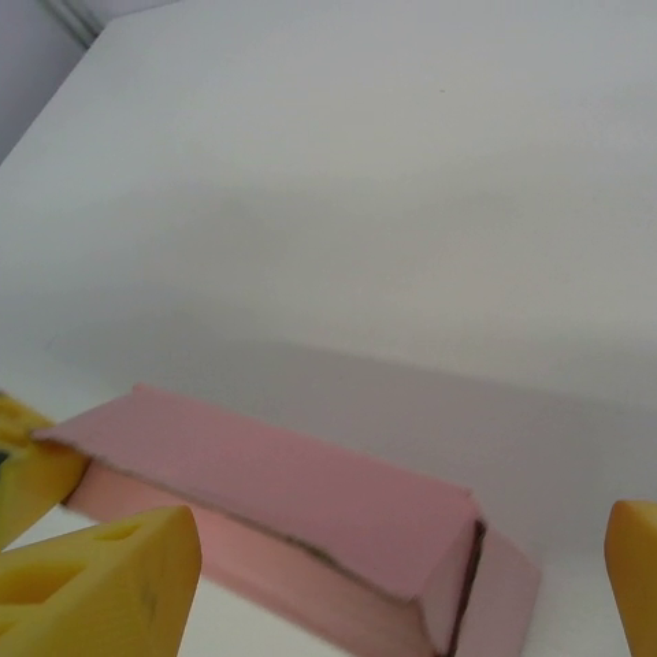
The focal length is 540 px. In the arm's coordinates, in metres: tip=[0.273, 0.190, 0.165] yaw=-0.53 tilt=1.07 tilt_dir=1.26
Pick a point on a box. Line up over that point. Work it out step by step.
Box: pixel (273, 485)
Spot straight below the gripper: (483, 575)
Offset right in the image ≈ -0.054 m
Offset up in the image ≈ 0.024 m
Image right, in the arm's axes = (cos(yaw), sin(yaw)) = (cos(-0.53), sin(-0.53)) = (0.863, -0.506)
Image up, in the arm's axes = (-sin(yaw), cos(yaw)) = (0.506, 0.863)
Move = offset right × image right + offset up × image up = -0.054 × (0.863, -0.506) + 0.024 × (0.506, 0.863) = (-0.034, 0.048) m
Target = tip + move = (0.273, 0.190) + (-0.034, 0.048) = (0.239, 0.238) m
Length of the move = √((-0.034)² + 0.048²) = 0.059 m
Lined up to begin with (within 0.02 m)? 0.059 ≥ 0.02, so no
